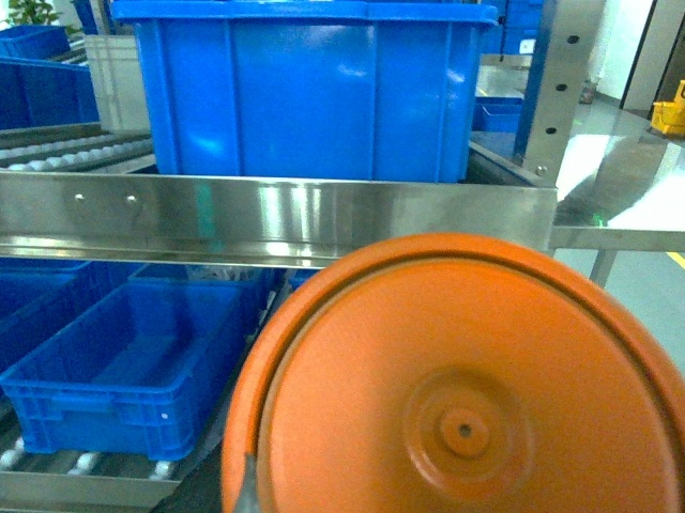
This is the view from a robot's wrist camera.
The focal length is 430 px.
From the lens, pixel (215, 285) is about 111.4 cm away.
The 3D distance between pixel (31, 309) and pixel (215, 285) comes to 41.9 cm.
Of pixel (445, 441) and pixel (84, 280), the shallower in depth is pixel (445, 441).
